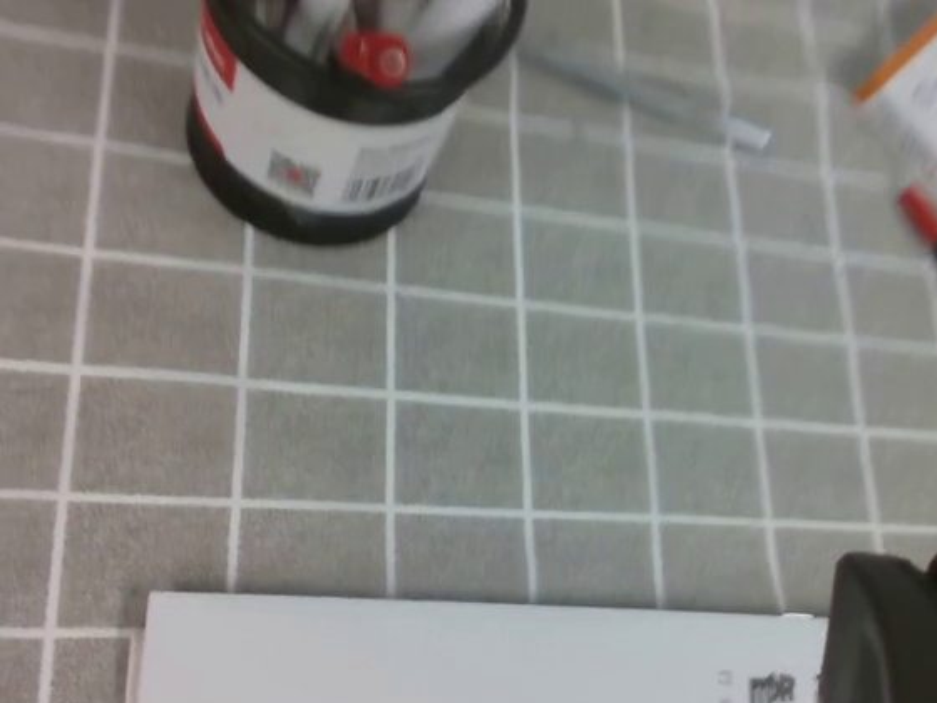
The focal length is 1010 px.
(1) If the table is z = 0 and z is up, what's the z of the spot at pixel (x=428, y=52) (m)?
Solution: Its height is 0.096 meters.
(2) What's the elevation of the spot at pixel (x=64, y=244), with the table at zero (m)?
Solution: Its height is 0.000 meters.
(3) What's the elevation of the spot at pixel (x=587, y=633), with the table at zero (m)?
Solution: Its height is 0.000 meters.
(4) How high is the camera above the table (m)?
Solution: The camera is at 0.319 meters.
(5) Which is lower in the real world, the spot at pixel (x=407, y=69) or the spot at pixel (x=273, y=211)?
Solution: The spot at pixel (x=273, y=211) is lower.
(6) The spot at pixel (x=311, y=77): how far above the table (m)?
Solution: It's 0.093 meters up.
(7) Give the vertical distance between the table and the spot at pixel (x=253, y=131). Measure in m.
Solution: It's 0.052 meters up.
